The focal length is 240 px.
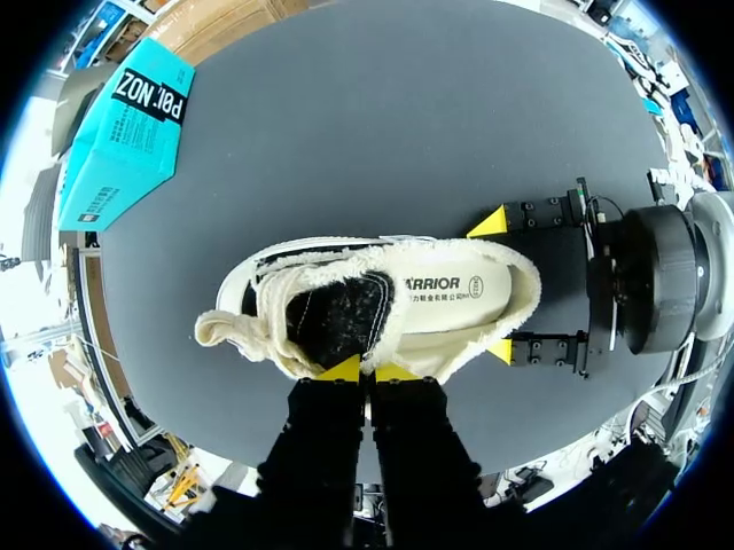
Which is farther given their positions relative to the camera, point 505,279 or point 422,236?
point 422,236

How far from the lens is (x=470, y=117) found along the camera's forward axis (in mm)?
183

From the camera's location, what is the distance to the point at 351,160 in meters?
0.202

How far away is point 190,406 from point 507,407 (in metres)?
0.438

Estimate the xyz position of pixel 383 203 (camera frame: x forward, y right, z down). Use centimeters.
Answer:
(20.0, 1.2, -5.6)

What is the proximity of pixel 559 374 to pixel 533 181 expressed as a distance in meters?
0.202

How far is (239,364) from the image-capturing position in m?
0.233

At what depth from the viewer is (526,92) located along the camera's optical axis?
169 millimetres

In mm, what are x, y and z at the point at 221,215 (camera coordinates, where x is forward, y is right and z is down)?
(225, -161, -59)

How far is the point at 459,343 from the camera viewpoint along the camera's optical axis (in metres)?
0.144

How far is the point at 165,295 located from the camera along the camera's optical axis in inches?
9.78

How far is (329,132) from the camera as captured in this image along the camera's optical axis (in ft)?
0.666

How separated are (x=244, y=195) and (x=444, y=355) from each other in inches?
9.16

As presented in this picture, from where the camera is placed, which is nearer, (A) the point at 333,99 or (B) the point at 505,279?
(B) the point at 505,279

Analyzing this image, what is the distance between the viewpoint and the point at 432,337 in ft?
0.531

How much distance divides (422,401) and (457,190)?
0.172 m

